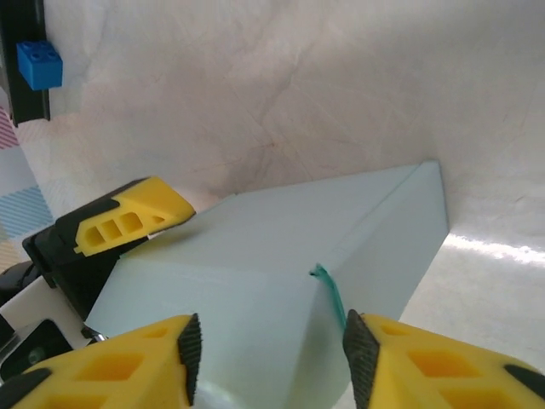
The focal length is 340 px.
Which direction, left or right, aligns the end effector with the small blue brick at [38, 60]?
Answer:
left
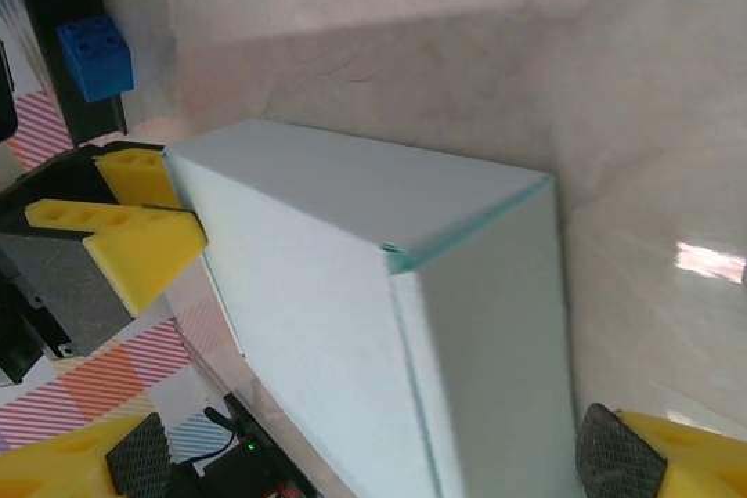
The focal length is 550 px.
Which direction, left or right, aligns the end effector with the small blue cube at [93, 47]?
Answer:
left
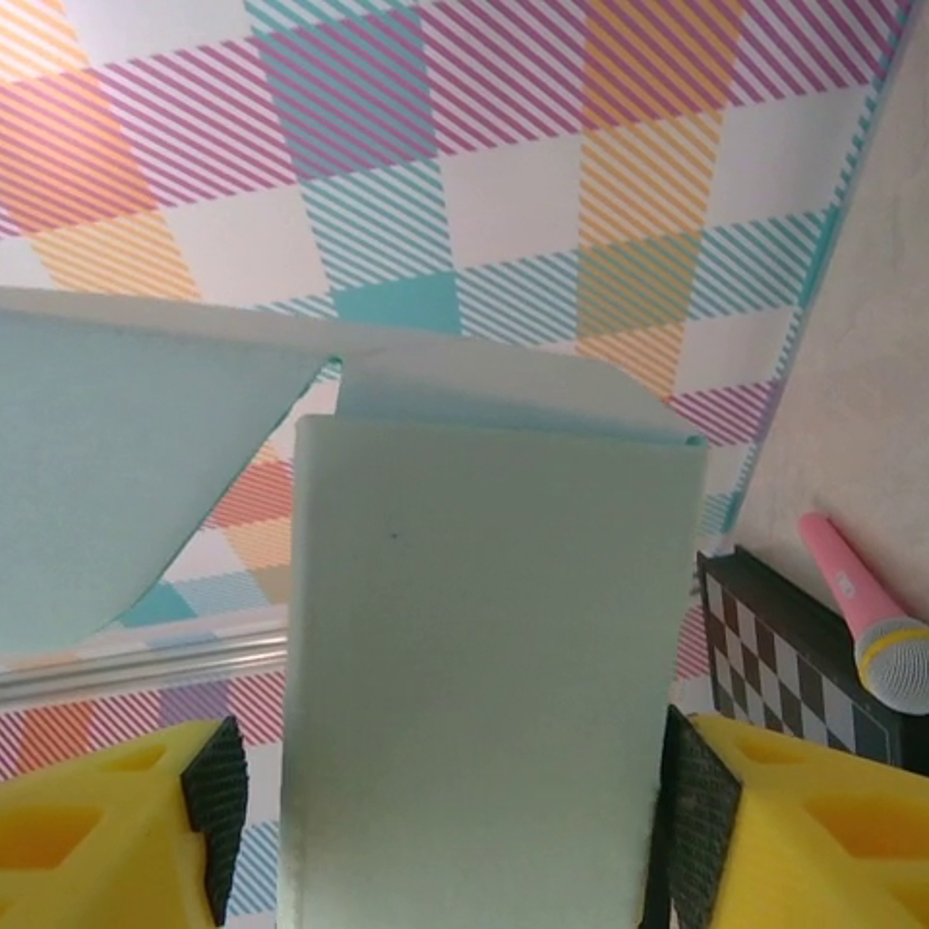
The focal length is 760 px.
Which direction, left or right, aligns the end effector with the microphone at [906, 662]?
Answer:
right
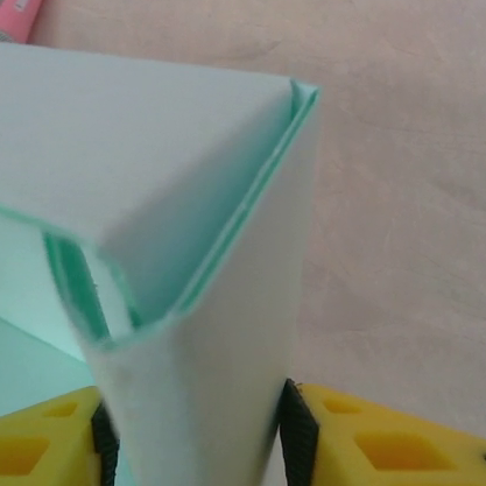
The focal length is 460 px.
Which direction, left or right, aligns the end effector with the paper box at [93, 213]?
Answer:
left
